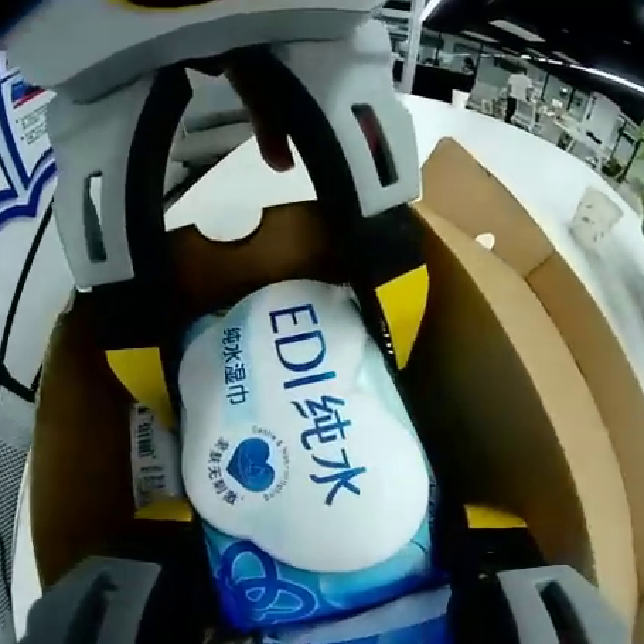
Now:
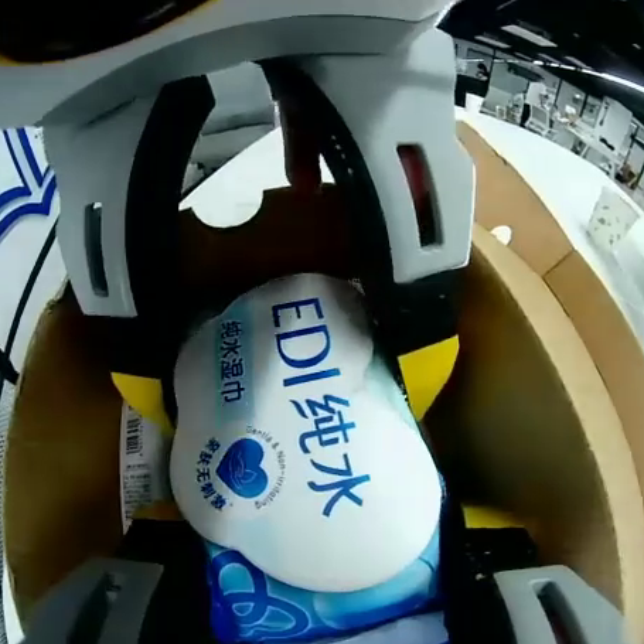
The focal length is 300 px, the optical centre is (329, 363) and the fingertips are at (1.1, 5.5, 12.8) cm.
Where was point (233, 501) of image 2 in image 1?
[244, 495]
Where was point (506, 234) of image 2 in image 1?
[489, 240]
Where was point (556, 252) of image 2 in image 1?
[539, 255]
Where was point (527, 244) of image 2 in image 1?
[510, 248]
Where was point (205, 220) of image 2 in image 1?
[208, 234]
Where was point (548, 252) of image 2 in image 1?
[531, 255]
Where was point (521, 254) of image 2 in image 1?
[504, 257]
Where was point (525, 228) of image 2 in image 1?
[508, 234]
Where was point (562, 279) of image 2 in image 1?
[544, 279]
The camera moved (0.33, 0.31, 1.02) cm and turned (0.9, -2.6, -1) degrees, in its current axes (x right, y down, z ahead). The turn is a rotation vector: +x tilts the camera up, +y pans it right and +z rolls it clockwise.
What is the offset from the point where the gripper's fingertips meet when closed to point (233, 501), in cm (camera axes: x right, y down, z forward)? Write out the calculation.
In image 1: (244, 495)
Lens distortion: large, but it has little effect on this depth
Corrected for the turn = (244, 495) rotated by (-0.9, 2.6, 1) degrees = (256, 498)
Shift in x = 256 - 233 = 23 px
Pixels from centre = 256 - 329 = -73 px
Depth = (focal length * move right - pixels from centre * move ahead) / shift = (300 * 0.33 - (-73) * 1.02) / 23 = (99 - (-74.46)) / 23 = 173.46 / 23 = 7.5 cm
Right of the camera ~ -2.7 cm
Down from the camera ~ 3.9 cm
From the fingertips = (right, down, depth) - fingertips = (-2.7, 3.9, 7.5) - (1.1, 5.5, 12.8) = (-3.8, -1.6, -5.3) cm
Between the fingers? no
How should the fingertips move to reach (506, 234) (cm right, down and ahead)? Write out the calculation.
In image 1: (489, 240)
Lens distortion: too large to triangulate
Estimated depth ~ 14.5 cm
Right of the camera ~ 10.6 cm
Down from the camera ~ -7.7 cm
From the fingertips = (right, down, depth) - fingertips = (10.6, -7.7, 14.5) - (1.1, 5.5, 12.8) = (9.5, -13.2, 1.7) cm
Between the fingers? no
